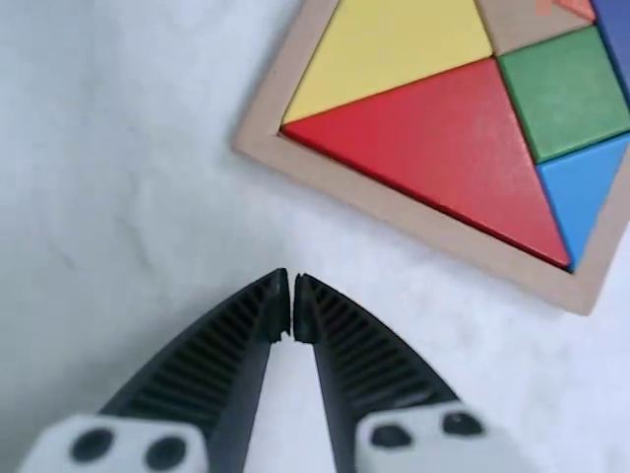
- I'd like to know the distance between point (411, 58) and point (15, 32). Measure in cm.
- 13.7 cm.
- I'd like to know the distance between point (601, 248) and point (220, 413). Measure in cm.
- 13.9 cm.
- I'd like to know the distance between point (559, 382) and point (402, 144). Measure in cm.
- 10.2 cm.
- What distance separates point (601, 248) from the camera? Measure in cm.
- 15.5 cm.
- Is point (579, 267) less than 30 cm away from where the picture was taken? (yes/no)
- Yes.
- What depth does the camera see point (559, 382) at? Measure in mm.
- 160 mm.
